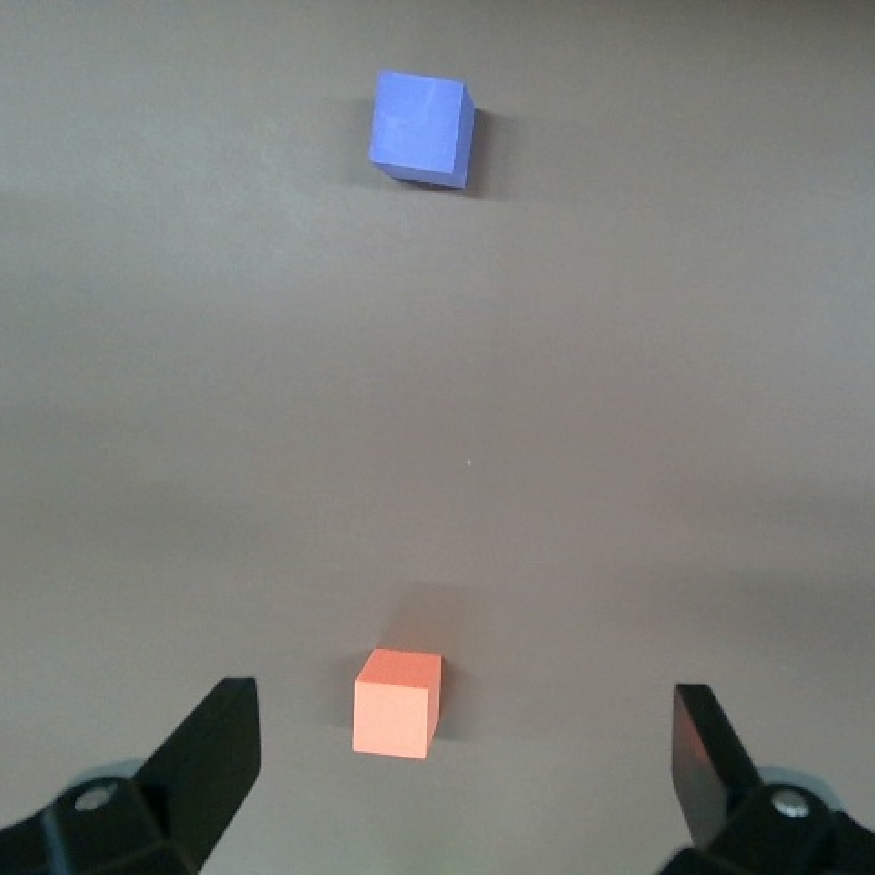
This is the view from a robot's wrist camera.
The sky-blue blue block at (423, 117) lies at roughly 0.48 metres from the camera.
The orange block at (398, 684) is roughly 0.07 metres across.
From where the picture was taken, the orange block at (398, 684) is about 0.57 metres away.
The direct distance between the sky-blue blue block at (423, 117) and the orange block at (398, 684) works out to 0.43 metres.
